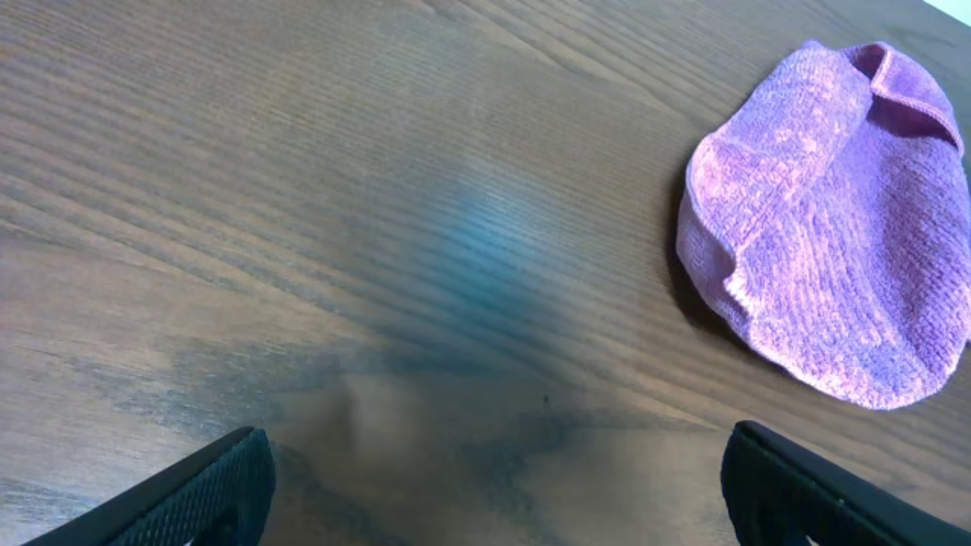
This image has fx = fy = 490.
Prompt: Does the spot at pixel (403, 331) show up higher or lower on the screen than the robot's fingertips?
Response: In the picture, the spot at pixel (403, 331) appears higher than the robot's fingertips.

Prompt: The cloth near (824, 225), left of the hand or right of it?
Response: Relative to the gripper, the cloth near (824, 225) is on the right.

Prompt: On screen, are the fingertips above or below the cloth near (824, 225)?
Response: The fingertips appear below the cloth near (824, 225) in the picture.

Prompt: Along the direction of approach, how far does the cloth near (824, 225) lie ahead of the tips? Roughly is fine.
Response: Ignoring sideways offset, the cloth near (824, 225) is ahead of the fingertips along the tool axis by 19 centimeters.

